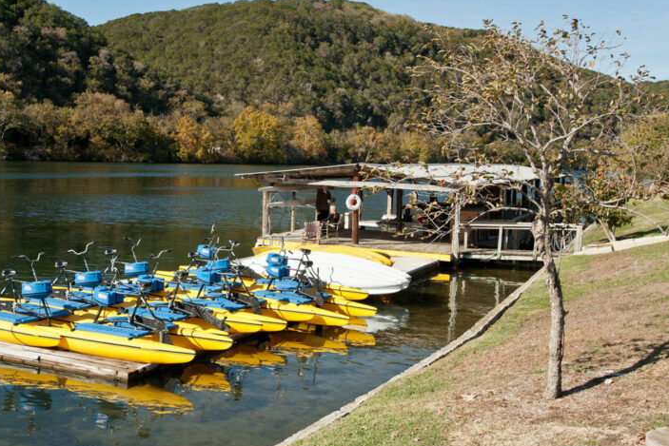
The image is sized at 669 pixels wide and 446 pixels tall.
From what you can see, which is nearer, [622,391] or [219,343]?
[622,391]

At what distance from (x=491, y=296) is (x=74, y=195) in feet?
134

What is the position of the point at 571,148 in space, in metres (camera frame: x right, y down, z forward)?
(3.06, -0.97, 8.70)

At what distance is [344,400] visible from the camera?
44.4 feet

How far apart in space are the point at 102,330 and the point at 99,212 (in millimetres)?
31720

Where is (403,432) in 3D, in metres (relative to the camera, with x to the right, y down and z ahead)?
(0.92, 2.81, 8.84)

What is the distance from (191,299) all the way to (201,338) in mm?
2521

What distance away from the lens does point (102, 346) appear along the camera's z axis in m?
14.3

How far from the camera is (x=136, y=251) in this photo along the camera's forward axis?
1236 inches

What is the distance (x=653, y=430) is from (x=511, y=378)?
3004mm

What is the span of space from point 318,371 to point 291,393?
1.72m

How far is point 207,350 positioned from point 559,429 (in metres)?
9.67

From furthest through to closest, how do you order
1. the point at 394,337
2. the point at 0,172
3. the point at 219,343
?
1. the point at 0,172
2. the point at 394,337
3. the point at 219,343

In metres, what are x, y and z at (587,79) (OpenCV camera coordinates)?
(3.39, -1.94, 9.02)

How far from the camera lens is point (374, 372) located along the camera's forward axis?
15516 millimetres

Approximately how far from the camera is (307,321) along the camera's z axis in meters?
18.9

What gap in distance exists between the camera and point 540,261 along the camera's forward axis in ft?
98.1

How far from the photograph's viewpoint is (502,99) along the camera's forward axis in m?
8.81

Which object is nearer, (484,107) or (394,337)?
(484,107)

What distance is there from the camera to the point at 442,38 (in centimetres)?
869

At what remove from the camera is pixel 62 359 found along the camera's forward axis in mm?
14182

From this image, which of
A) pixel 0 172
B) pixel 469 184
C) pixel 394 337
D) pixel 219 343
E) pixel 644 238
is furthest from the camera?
pixel 0 172

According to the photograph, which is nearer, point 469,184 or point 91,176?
point 469,184
